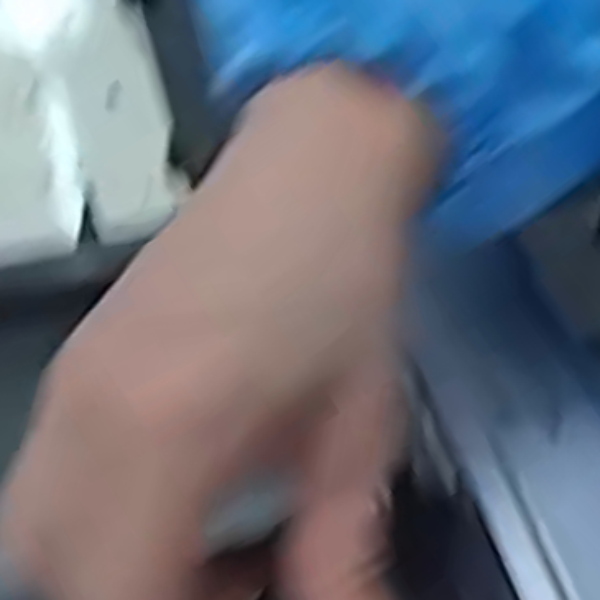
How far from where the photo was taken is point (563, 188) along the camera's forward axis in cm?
29.7

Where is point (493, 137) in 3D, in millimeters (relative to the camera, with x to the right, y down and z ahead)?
(46, -39, 279)

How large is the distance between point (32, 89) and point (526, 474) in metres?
0.255

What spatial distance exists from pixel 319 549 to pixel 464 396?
10.4 centimetres

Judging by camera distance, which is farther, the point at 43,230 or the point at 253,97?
the point at 43,230

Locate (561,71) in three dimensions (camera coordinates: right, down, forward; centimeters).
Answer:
(6.2, -5.5, 27.9)

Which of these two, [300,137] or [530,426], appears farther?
[530,426]

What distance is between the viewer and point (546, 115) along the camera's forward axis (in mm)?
281

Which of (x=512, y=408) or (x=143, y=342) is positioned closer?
(x=143, y=342)

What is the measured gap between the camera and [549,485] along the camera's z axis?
0.323m

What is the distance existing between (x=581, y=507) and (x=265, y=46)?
149mm

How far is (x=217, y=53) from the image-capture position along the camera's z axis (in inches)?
11.61

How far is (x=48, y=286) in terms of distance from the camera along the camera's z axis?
0.389 meters

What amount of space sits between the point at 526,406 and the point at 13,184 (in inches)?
7.86

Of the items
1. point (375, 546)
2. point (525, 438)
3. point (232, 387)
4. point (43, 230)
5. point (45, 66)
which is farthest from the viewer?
point (45, 66)

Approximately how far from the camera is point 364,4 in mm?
265

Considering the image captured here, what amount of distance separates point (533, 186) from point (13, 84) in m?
0.250

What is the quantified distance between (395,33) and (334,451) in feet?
0.313

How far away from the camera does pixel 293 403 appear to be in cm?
23.5

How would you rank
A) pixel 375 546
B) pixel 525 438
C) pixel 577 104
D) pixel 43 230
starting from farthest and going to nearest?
pixel 43 230
pixel 525 438
pixel 577 104
pixel 375 546

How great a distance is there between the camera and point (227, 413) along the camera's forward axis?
0.226 m

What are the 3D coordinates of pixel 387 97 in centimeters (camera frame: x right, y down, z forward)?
(2.0, -4.7, 26.5)

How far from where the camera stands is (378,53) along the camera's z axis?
26.4cm
